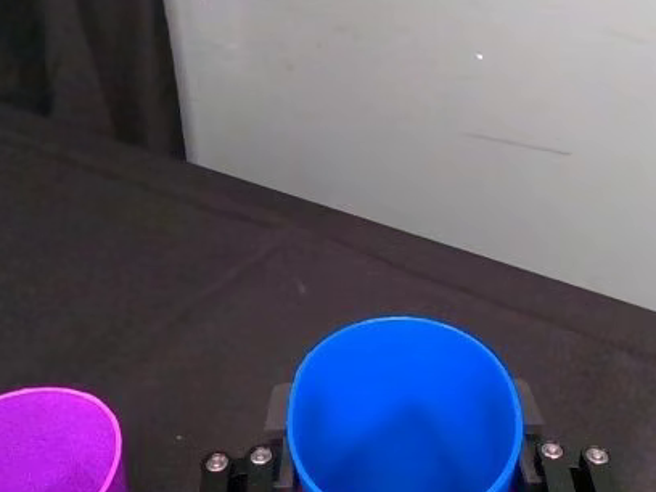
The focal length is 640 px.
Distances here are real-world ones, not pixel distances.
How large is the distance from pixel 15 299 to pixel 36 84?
553 millimetres

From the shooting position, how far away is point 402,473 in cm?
19.4

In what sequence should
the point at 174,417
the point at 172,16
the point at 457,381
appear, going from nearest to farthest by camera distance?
the point at 457,381 < the point at 174,417 < the point at 172,16

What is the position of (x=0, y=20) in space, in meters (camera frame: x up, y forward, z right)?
(0.279, 0.781, -0.402)

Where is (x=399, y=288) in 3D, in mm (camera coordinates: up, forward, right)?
(-26, 386, 44)

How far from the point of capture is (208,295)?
0.390 metres

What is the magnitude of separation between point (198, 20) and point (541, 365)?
71.5cm

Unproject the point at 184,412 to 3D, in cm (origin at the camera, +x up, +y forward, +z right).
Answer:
(-7.9, 31.0, -6.8)

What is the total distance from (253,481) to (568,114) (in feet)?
1.876

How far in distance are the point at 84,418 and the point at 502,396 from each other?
0.131 m

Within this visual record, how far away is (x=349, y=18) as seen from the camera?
72.5cm

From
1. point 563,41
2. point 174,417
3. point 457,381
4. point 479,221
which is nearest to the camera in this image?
point 457,381

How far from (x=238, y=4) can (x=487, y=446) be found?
29.62 inches

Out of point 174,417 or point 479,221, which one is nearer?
point 174,417

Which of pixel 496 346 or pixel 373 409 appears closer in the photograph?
pixel 373 409

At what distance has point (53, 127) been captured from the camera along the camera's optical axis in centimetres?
63.1

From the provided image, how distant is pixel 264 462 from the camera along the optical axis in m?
0.158

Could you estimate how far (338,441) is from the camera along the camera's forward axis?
0.187 metres

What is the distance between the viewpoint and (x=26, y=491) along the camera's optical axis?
8.66 inches

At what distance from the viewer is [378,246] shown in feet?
1.396

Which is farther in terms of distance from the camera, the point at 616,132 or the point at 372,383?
the point at 616,132

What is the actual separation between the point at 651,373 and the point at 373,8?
52.1cm

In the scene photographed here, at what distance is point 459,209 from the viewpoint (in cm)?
75.9
